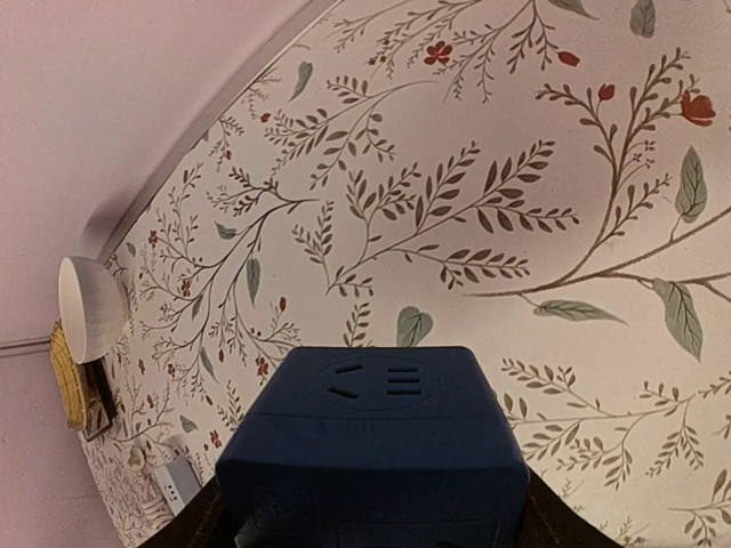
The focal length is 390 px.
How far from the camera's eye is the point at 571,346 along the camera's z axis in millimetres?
151

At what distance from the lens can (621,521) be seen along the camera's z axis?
0.134m

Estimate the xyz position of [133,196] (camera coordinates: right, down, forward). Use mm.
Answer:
(-253, -81, 363)

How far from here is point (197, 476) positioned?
0.328 m

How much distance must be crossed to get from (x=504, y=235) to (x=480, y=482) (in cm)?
12.4

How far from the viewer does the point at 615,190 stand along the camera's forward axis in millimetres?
138

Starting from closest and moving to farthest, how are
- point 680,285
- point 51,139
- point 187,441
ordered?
point 680,285 → point 51,139 → point 187,441

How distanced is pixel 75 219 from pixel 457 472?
1.527ft

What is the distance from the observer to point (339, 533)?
0.064 m

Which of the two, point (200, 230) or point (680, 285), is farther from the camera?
point (200, 230)

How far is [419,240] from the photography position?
0.188 m

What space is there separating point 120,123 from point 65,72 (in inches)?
3.02

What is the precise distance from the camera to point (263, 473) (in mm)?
62

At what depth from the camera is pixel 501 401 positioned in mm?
169

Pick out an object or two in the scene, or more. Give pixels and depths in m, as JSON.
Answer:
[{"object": "dark blue cube plug", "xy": [377, 434], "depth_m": 0.072}]

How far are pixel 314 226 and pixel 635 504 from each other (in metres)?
0.228

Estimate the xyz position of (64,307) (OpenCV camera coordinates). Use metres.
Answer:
(-0.362, 0.042, 0.367)
